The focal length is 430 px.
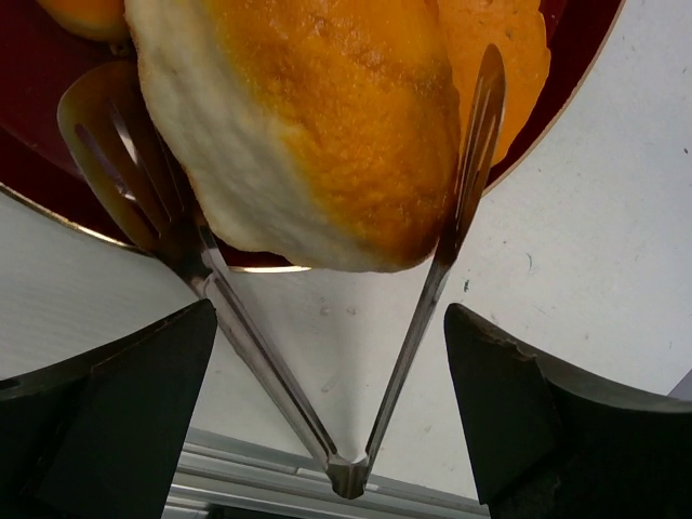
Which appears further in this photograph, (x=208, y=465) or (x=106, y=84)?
(x=208, y=465)

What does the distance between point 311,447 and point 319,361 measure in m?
0.066

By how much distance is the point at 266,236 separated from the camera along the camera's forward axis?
136mm

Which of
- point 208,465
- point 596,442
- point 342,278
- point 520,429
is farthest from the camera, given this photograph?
point 208,465

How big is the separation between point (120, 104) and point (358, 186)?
79 millimetres

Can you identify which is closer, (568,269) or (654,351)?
(568,269)

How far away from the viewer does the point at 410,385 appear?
28.3cm

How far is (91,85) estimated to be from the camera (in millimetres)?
117

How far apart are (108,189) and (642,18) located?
269 mm

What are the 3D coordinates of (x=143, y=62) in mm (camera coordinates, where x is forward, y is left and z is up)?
(113, 55, 55)

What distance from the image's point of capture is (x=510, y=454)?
0.092 m

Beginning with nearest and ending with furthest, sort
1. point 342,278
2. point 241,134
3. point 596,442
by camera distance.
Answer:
point 596,442, point 241,134, point 342,278

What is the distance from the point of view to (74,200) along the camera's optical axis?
0.163 meters

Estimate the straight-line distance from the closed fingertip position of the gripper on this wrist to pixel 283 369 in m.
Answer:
0.112

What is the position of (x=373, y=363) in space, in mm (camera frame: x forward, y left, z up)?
(266, -17, -61)

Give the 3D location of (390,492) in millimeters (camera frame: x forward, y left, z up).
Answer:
(341, -36, -184)

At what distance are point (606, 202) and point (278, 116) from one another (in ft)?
0.808

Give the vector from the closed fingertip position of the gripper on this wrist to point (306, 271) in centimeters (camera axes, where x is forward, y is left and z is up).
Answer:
(7.6, 1.5, 1.3)

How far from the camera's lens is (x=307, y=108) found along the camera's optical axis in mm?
97

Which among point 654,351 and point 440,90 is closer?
point 440,90

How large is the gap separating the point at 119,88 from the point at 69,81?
5.3 centimetres

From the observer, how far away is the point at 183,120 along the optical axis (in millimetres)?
117

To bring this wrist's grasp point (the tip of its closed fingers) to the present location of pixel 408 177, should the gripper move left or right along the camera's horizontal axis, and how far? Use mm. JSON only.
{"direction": "right", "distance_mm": 23}

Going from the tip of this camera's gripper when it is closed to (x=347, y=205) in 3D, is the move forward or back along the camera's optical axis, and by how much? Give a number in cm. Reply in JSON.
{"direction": "back", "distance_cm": 3.9}

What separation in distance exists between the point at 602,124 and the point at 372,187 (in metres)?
0.202

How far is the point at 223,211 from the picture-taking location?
13.5cm

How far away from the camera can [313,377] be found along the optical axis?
0.843 ft
